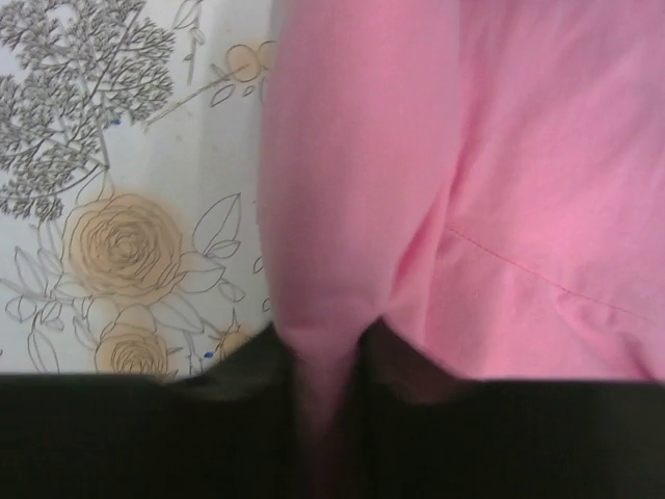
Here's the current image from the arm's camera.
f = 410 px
Query: Distance of pixel (527, 135) from the lens (mm)?
Result: 146 millimetres
Query: Distance of pixel (533, 267) from the lens (mm)?
Result: 154 millimetres
Query: Distance of pixel (425, 125) from the lens (mm)?
Result: 138 millimetres
Query: Distance of pixel (599, 300) from the lens (mm)?
Result: 159 millimetres
Query: Distance of pixel (70, 166) from the lens (mm)?
Result: 140 millimetres
Query: Distance of pixel (189, 158) from the lens (mm)?
Result: 144 millimetres
